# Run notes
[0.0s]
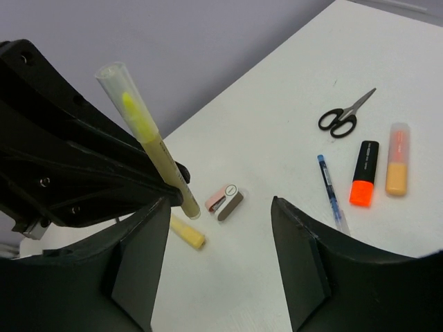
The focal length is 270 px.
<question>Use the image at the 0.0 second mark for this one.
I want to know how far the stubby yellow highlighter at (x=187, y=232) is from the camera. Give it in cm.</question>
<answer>Approximately 46.9cm.</answer>
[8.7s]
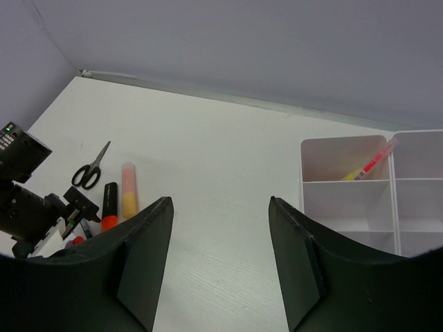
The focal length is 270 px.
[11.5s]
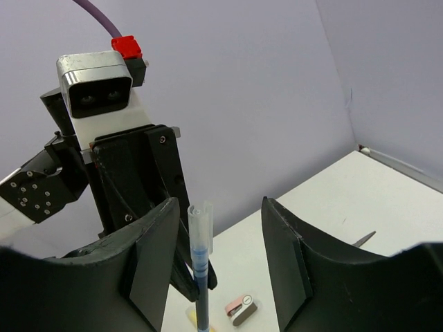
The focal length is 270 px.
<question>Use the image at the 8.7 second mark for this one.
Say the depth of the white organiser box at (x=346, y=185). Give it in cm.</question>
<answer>31.1cm.</answer>
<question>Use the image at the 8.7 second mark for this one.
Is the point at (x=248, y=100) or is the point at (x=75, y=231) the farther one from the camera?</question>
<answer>The point at (x=248, y=100), I'd say.</answer>
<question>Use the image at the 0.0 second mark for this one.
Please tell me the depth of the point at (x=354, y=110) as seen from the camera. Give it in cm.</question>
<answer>That's 46.2cm.</answer>
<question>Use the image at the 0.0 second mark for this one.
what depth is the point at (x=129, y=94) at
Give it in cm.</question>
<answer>I'd estimate 12.1cm.</answer>
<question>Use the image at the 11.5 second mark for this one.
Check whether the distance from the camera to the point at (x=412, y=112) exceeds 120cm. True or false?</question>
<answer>false</answer>
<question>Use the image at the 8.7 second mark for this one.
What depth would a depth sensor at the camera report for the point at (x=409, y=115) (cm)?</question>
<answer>45.2cm.</answer>
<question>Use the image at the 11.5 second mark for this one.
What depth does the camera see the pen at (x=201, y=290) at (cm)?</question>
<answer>The pen at (x=201, y=290) sits about 18.1cm away.</answer>
